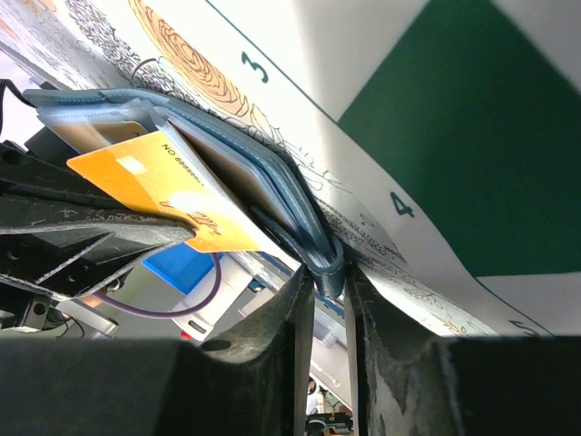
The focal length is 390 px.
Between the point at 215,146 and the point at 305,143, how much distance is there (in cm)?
4.3

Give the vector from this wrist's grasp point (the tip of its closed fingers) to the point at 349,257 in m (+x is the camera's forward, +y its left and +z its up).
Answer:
(-0.008, -0.006, 0.006)

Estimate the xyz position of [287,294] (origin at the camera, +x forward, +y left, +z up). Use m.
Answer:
(0.110, 0.001, -0.021)

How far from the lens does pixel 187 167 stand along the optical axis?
0.15m

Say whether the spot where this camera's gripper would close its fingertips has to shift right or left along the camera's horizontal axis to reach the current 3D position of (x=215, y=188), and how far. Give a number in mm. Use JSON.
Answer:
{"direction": "left", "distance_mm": 42}

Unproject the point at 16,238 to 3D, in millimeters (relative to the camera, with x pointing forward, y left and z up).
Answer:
(198, 128, -10)

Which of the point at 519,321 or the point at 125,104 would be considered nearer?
the point at 519,321

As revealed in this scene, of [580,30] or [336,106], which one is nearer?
[580,30]

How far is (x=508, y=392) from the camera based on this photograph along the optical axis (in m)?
0.03

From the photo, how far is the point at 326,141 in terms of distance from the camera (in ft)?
0.25

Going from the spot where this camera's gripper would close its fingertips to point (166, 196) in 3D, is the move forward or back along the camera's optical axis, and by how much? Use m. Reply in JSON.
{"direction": "forward", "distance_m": 0.026}

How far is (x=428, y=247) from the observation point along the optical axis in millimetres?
79

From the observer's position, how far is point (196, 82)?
0.11 metres

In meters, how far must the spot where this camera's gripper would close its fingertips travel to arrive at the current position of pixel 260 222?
0.03

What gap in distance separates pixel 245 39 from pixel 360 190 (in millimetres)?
36

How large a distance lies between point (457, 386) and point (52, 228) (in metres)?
0.19

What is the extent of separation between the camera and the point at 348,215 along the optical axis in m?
0.11

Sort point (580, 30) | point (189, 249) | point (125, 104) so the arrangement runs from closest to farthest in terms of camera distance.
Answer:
point (580, 30)
point (125, 104)
point (189, 249)

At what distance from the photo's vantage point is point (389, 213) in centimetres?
8.2

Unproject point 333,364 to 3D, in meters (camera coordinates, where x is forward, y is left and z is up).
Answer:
(0.570, -0.064, -0.215)

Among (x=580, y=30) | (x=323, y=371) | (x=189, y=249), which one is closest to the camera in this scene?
(x=580, y=30)

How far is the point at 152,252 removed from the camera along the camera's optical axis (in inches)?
8.33

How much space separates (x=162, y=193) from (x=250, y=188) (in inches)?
2.32

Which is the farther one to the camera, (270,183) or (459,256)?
(270,183)

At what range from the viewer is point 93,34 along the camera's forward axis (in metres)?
0.15

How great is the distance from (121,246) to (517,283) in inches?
7.51
